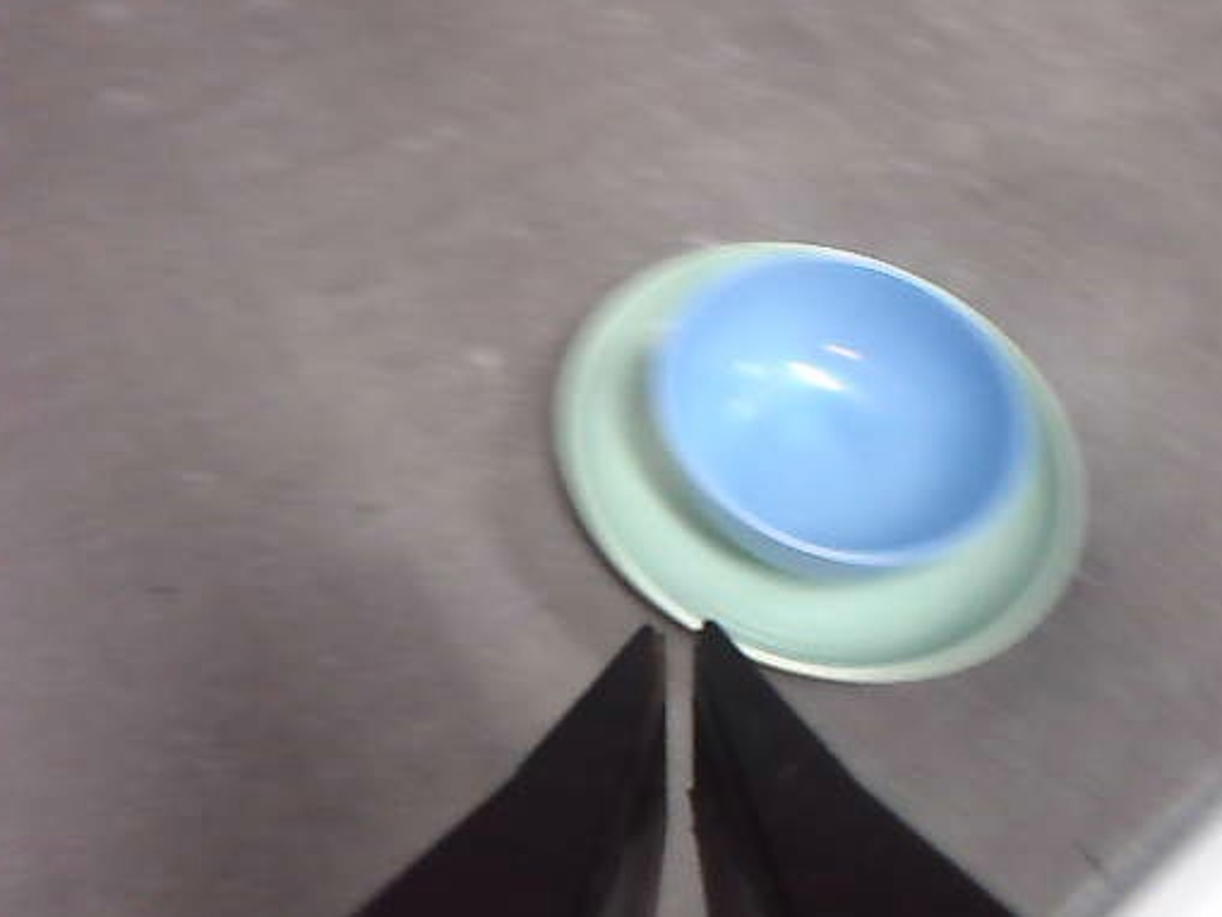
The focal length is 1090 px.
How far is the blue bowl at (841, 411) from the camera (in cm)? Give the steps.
Physical span ~ 13.6 cm
Edge pixels: (759, 262), (924, 560)
Span in the image = sqrt((924 - 759)**2 + (560 - 262)**2) = 341 px
Distance from the camera = focal length * physical span / span in the image = 1090 * 13.6 / 341 = 43.5 cm
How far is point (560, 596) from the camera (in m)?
0.40
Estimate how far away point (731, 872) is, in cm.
9.3
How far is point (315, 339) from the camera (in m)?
0.46
